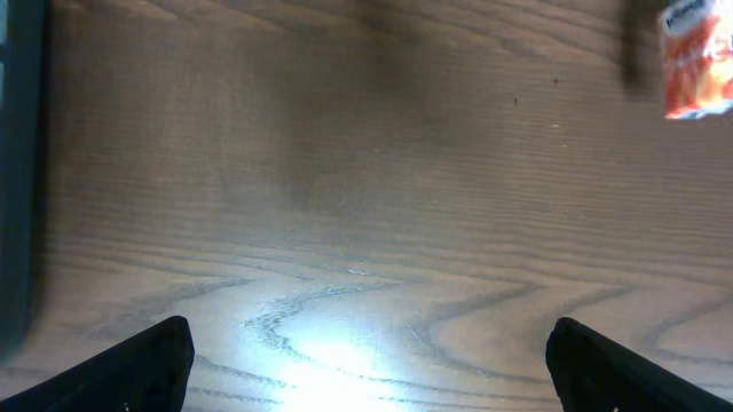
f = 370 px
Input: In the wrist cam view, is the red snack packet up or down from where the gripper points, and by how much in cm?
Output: up: 7.5cm
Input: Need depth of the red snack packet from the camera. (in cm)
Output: 23.2cm
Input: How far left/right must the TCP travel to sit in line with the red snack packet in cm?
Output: right: 20.6cm
